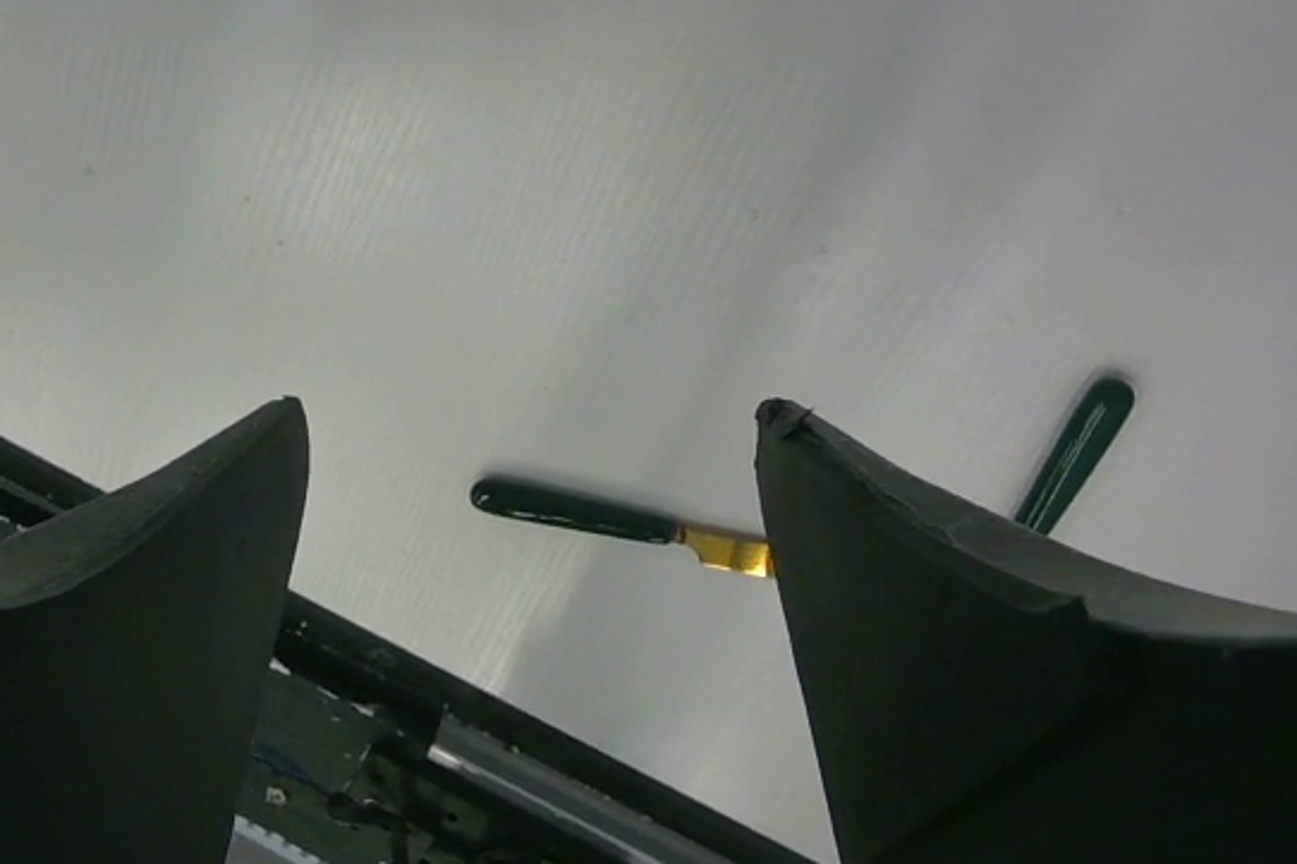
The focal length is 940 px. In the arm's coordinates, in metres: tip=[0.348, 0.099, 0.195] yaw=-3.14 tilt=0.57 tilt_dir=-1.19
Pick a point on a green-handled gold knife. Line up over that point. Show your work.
Green-handled gold knife: at (510, 496)
Where the gripper would land: (656, 169)
Gap right in the picture ≈ -0.052 m
Gap up in the picture ≈ -0.137 m
Picture right, in the arm's axes = (cos(yaw), sin(yaw)) = (cos(-3.14), sin(-3.14)) = (-1.000, -0.002)
Picture up, in the arm's axes = (-sin(yaw), cos(yaw)) = (0.002, -1.000)
Move = gap right × picture right + gap up × picture up = -0.052 × (-1.000, -0.002) + (-0.137) × (0.002, -1.000) = (0.052, 0.137) m
Goal = tip + move = (0.348, 0.099) + (0.052, 0.137) = (0.400, 0.236) m
Length of the move = √(0.052² + 0.137²) = 0.147 m
Lined up already (within 0.02 m)? 0.147 ≥ 0.02, so no
